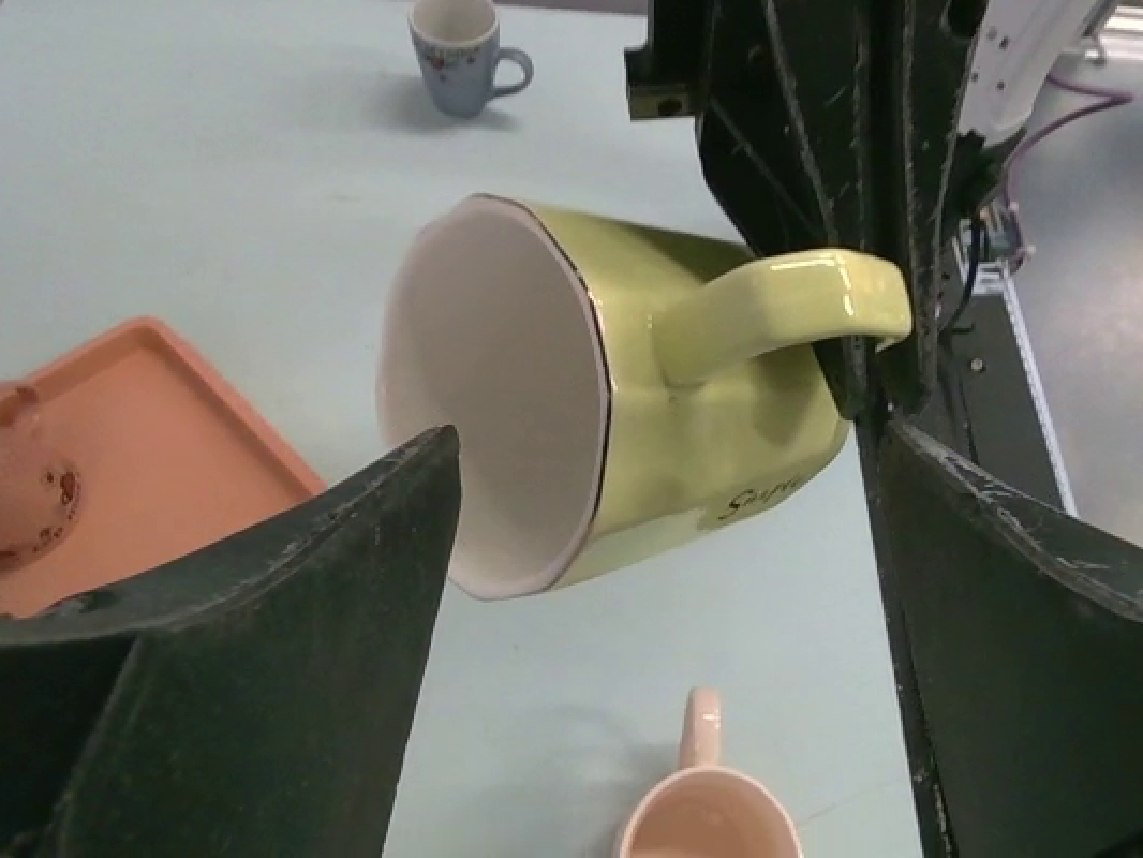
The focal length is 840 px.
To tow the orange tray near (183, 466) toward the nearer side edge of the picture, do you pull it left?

yes

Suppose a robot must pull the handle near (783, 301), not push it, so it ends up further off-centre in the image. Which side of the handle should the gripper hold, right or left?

right

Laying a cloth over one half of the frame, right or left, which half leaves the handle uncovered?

left

